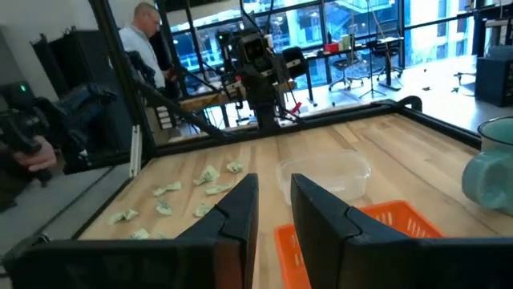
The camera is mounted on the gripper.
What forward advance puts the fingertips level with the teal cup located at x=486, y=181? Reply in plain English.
Projected onto the approach axis, the distance from the fingertips to the teal cup located at x=486, y=181 comes to 6.5in.

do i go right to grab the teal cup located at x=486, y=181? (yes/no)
yes

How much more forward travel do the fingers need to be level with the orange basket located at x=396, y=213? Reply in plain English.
Ignoring sideways offset, the orange basket located at x=396, y=213 is ahead of the fingertips along the gripper's axis by 5.8in.

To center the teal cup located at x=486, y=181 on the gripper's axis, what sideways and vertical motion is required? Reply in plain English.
In the gripper frame, pointing the fingers straight at the teal cup located at x=486, y=181 calls for a shift of 9.9in right and 3.5in down.

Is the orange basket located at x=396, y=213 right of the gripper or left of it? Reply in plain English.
To bring the tool in line with the orange basket located at x=396, y=213, nudge it right.

